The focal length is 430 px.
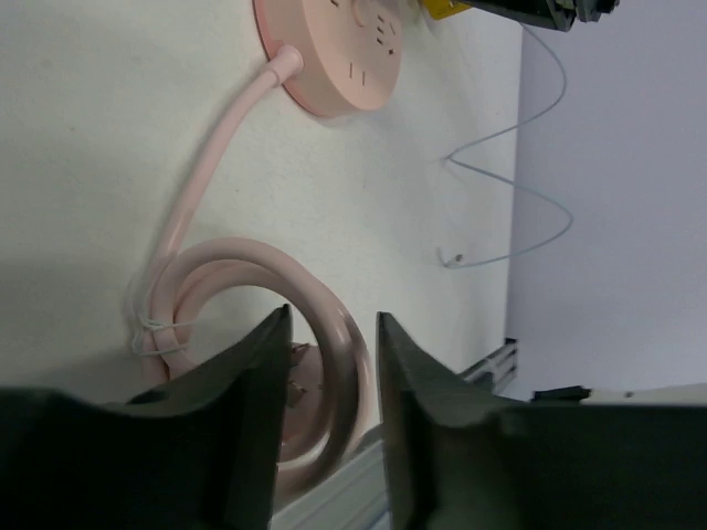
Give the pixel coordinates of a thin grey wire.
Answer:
(519, 188)

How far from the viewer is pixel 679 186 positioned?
63.8 centimetres

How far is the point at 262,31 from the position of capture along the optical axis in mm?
202

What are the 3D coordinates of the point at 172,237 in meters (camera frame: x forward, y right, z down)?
(0.172, -0.072, -0.012)

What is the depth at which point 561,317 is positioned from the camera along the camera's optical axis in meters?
0.725

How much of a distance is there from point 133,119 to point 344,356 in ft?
0.374

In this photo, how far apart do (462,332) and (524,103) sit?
0.473 m

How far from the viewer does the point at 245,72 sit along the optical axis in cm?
19.9

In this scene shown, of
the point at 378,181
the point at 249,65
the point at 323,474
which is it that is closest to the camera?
the point at 323,474

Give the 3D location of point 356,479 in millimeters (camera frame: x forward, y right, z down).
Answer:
(308, 3, 152)

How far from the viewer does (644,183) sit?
66.1 cm

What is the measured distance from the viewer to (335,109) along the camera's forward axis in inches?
9.16

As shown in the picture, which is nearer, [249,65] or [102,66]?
[102,66]

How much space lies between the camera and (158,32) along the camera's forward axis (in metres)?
0.162

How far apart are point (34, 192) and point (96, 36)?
0.057 m

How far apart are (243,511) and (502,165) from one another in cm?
60.9

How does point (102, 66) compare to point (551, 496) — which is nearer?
point (551, 496)

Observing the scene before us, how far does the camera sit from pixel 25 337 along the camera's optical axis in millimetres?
132
